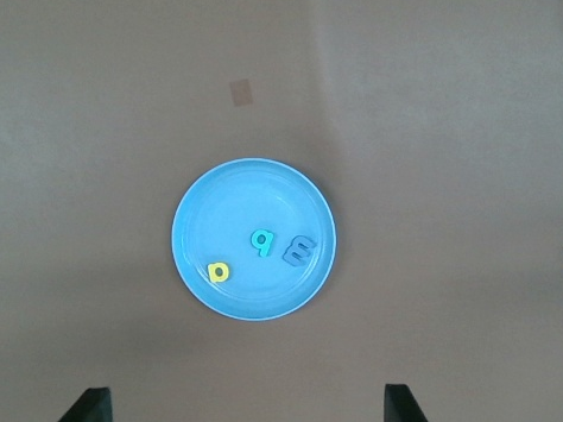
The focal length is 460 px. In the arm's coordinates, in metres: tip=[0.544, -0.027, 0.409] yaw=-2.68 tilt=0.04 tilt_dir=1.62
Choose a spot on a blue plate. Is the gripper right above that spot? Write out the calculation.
Blue plate: pixel (253, 226)
Where the gripper would land: (276, 229)
Offset right in the image ≈ -0.028 m
Offset up in the image ≈ 0.005 m
Image right, in the arm's axes = (cos(yaw), sin(yaw)) = (cos(-2.68), sin(-2.68)) = (-0.895, -0.445)
Image up, in the arm's axes = (-sin(yaw), cos(yaw)) = (0.445, -0.895)
Move = offset right × image right + offset up × image up = -0.028 × (-0.895, -0.445) + 0.005 × (0.445, -0.895) = (0.027, 0.008) m
New position = tip + move = (0.544, -0.027) + (0.027, 0.008) = (0.571, -0.019) m
Distance to move = √(0.027² + 0.008²) = 0.028 m
Lined up (within 0.02 m)? 0.028 ≥ 0.02, so no
